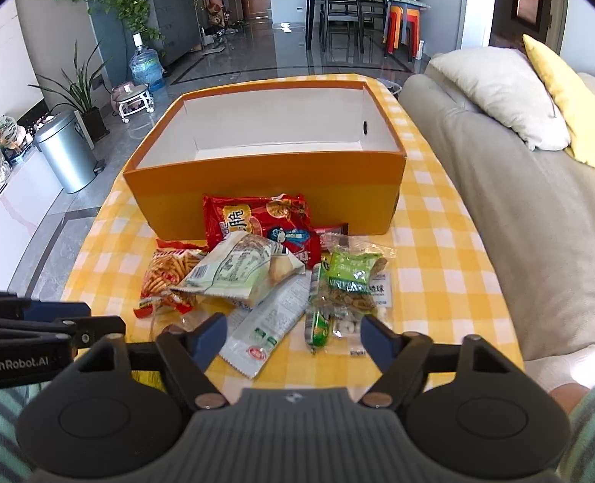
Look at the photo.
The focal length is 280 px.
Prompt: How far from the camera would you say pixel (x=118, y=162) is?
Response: 127.1 centimetres.

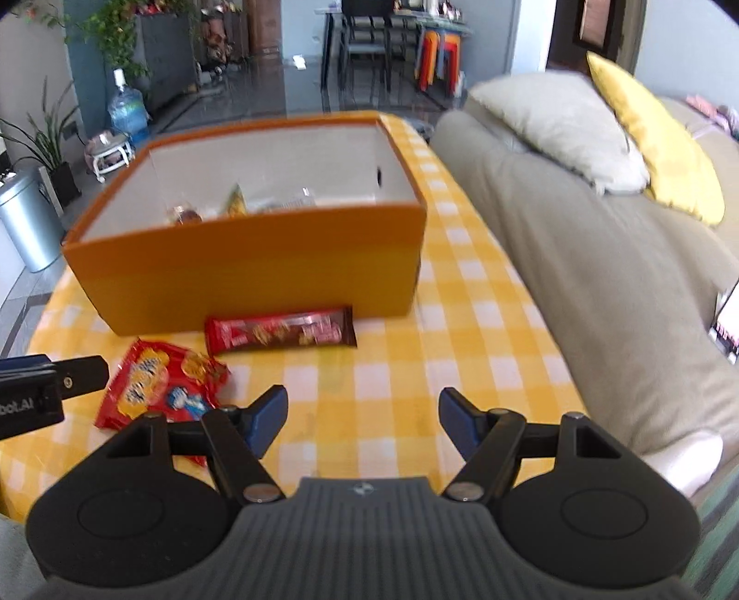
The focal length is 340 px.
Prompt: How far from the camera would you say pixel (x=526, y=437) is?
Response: 8.3 centimetres.

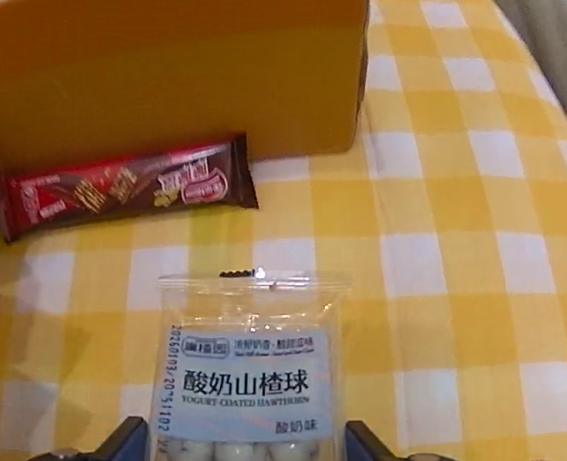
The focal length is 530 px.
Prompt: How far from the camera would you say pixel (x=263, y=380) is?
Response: 13.8 centimetres.

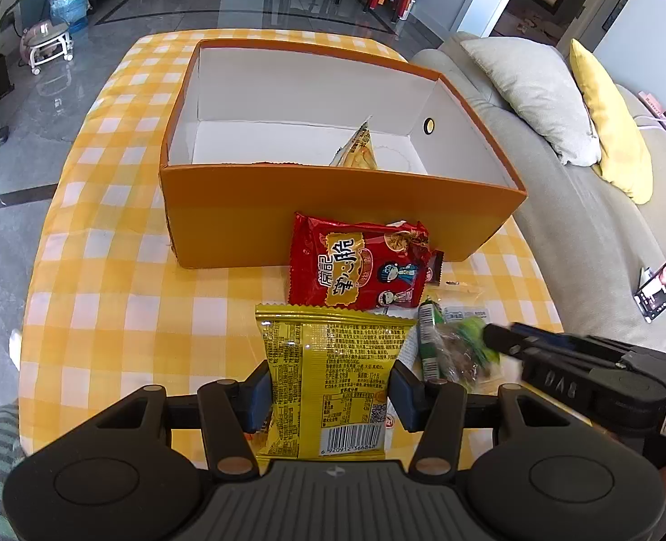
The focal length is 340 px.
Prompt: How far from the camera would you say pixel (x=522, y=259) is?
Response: 39.0 centimetres.

